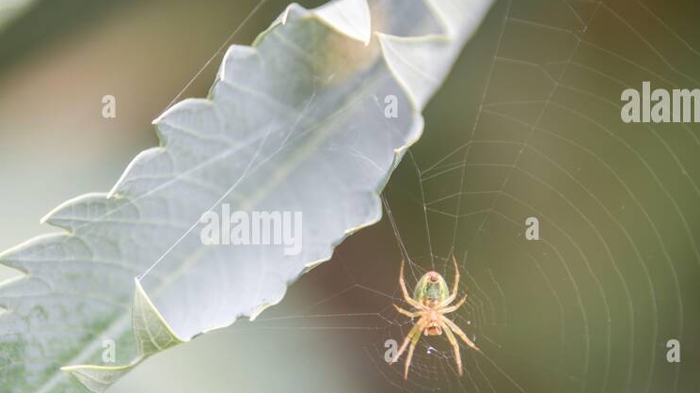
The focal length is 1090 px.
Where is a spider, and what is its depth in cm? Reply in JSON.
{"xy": [433, 314], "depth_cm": 12.9}
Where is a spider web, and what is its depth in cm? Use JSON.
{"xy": [517, 390], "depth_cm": 11.9}
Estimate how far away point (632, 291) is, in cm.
11.3
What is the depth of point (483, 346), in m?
0.12
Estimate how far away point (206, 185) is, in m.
0.08
